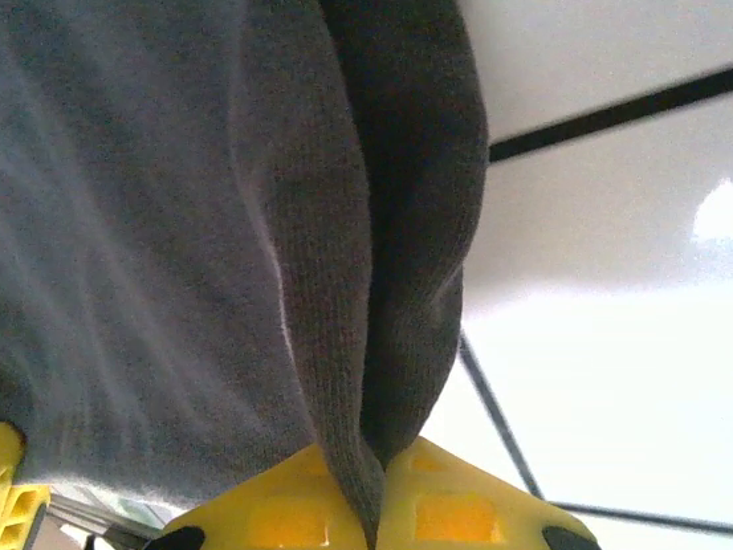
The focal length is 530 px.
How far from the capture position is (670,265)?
0.087 meters

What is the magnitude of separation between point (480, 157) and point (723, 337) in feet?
0.173

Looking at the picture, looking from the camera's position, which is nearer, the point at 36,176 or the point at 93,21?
the point at 93,21

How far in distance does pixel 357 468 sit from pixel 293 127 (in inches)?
2.06

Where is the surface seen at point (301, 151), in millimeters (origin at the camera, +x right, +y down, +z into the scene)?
(-10, -19, 80)

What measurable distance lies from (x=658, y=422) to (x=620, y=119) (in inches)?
2.56

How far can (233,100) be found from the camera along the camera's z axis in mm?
89

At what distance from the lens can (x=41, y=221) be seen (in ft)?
0.555

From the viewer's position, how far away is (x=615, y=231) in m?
0.088

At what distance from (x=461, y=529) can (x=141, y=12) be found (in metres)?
0.110

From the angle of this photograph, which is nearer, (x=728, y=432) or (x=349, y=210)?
(x=349, y=210)

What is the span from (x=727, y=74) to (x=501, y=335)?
0.205ft

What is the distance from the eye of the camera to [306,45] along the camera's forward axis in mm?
81

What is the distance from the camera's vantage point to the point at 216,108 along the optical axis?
0.107 metres

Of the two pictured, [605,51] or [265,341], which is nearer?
[605,51]

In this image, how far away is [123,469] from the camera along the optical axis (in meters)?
0.190

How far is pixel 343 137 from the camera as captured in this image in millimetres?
80

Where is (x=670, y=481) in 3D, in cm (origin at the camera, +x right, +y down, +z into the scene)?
(6.8, 4.6, 11.6)

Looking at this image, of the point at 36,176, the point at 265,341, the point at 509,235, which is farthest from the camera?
the point at 36,176

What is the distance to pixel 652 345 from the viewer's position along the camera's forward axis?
0.098m

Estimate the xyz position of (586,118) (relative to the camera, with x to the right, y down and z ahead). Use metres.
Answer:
(0.034, -0.024, 0.080)

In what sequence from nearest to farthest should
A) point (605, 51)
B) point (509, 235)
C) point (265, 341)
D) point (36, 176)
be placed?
point (605, 51), point (509, 235), point (265, 341), point (36, 176)
